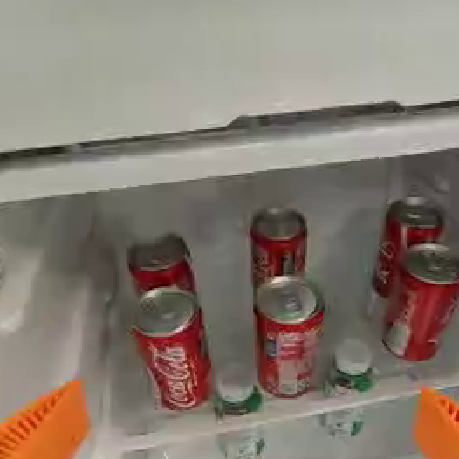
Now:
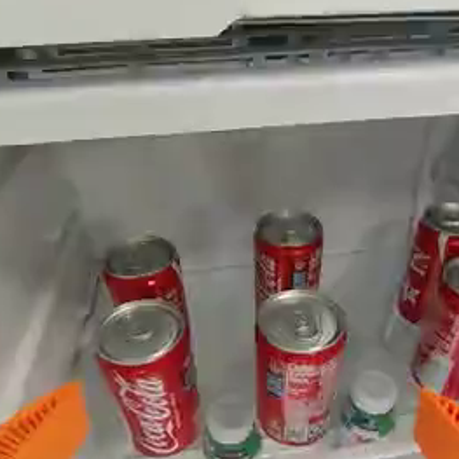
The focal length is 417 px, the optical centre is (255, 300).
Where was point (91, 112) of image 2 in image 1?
[145, 169]
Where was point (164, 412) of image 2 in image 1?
[185, 373]
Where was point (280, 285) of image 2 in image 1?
[272, 271]
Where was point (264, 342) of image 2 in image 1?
[261, 317]
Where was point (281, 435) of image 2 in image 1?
[276, 389]
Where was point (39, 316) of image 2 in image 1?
[81, 302]
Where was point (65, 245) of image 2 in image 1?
[93, 241]
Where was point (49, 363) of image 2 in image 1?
[91, 339]
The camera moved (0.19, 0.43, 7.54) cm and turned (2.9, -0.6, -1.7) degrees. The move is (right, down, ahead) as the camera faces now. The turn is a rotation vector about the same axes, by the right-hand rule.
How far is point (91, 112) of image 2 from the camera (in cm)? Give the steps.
In image 1: (145, 169)
Lens distortion: small
Without the rotation = (145, 169) rotated by (-2.9, 0.6, 1.7) degrees = (155, 189)
Parallax in y = 189 - 112 = 77 px
Pixels from centre = 189 - 300 = -111 px
Depth = (focal length * move down - pixels from centre * move ahead) / parallax = (417 * 0.43 - (-111) * 7.54) / 77 = (179.31 - (-836.94)) / 77 = 1016.25 / 77 = 13.2 cm
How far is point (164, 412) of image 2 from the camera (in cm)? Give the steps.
In image 1: (185, 373)
Lens distortion: small
Without the rotation = (185, 373) rotated by (-2.9, 0.6, 1.7) degrees = (186, 393)
Parallax in x = 186 - 164 = 22 px
Pixels from centre = 186 - 255 = -69 px
Depth = (focal length * move right - pixels from centre * move ahead) / parallax = (417 * 0.19 - (-69) * 7.54) / 22 = (79.23 - (-520.26)) / 22 = 599.49 / 22 = 27.2 cm
